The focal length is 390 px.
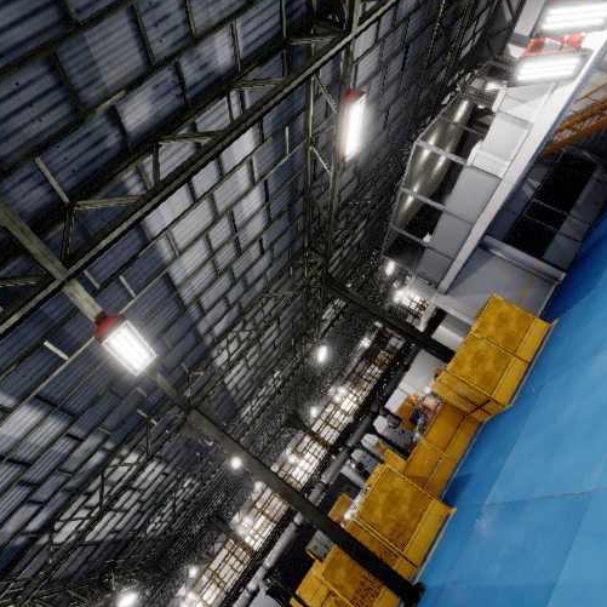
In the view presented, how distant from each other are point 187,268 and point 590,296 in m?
12.4

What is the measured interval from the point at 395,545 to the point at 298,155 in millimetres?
11947

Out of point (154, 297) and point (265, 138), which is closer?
point (154, 297)

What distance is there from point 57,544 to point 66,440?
17.0ft

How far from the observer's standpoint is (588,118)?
20.6m

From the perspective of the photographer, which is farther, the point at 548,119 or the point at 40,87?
the point at 548,119

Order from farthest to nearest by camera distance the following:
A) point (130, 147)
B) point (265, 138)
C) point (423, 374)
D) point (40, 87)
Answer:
1. point (423, 374)
2. point (265, 138)
3. point (130, 147)
4. point (40, 87)

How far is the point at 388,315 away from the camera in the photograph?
15487 millimetres

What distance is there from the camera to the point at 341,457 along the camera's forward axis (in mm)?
17051

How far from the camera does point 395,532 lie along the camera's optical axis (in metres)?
11.3

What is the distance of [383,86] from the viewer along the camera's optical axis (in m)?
14.2

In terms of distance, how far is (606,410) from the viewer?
747cm

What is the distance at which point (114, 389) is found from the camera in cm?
982

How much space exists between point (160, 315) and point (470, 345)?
36.1 feet

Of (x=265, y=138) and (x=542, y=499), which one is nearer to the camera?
(x=542, y=499)

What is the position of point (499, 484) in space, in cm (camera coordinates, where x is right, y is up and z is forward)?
(486, -453, 959)

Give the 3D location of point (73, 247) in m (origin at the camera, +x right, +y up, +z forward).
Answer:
(-4.09, 0.96, 6.74)

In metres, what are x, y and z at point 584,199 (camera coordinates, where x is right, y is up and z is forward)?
(13.84, 5.03, 20.60)

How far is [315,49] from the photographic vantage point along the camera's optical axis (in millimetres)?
9550

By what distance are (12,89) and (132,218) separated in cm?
202

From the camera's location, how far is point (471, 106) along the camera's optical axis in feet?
57.3

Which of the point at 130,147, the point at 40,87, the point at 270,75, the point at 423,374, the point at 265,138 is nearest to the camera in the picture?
the point at 40,87

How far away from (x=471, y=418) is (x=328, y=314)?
11.5 metres
